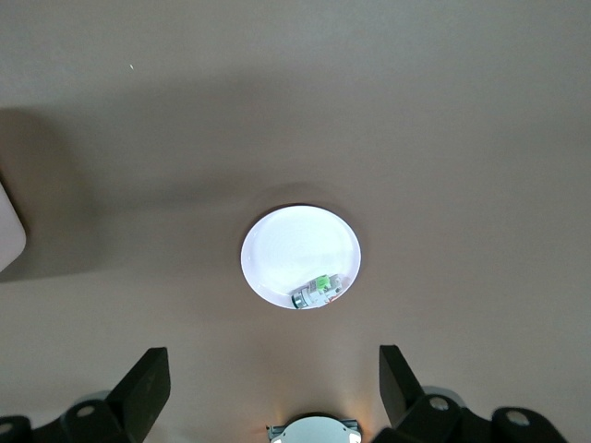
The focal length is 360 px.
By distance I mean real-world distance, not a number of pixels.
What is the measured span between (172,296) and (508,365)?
2.097 feet

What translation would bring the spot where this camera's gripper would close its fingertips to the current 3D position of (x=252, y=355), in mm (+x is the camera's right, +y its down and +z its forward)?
(-72, 185, 492)

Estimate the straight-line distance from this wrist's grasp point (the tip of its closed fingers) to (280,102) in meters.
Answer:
0.376

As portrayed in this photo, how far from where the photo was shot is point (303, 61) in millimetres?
450

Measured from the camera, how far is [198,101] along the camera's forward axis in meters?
0.468

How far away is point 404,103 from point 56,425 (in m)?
0.480

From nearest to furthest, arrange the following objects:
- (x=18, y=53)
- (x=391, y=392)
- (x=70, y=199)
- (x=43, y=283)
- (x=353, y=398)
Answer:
(x=391, y=392) → (x=18, y=53) → (x=70, y=199) → (x=43, y=283) → (x=353, y=398)

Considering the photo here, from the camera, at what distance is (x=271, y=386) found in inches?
27.18

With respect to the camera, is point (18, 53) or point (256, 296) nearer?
point (18, 53)

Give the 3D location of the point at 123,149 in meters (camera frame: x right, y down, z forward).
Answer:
(-0.241, -0.101, 0.492)

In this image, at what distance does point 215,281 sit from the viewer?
58.6 cm

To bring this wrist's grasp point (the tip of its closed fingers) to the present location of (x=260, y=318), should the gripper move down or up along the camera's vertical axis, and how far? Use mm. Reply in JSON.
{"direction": "down", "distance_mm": 107}

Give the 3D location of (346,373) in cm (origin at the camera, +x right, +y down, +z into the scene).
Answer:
(9.4, 28.7, 67.9)

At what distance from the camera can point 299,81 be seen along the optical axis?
0.460 metres

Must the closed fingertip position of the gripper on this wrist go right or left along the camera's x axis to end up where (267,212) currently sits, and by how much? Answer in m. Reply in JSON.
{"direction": "left", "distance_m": 0.034}

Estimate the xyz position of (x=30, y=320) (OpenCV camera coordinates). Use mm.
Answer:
(-461, 169, 613)

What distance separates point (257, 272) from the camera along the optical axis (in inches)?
22.47

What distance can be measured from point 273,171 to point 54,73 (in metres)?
0.305

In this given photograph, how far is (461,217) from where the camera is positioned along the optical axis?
1.790 feet

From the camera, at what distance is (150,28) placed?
431 mm

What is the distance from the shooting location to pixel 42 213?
20.84 inches

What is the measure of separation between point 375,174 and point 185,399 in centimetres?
56.6

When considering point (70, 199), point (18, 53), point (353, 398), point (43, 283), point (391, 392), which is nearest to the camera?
point (391, 392)

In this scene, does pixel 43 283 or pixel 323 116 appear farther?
pixel 43 283

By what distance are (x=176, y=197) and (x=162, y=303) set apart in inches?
7.79

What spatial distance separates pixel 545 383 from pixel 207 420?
684 millimetres

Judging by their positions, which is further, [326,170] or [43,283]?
[43,283]
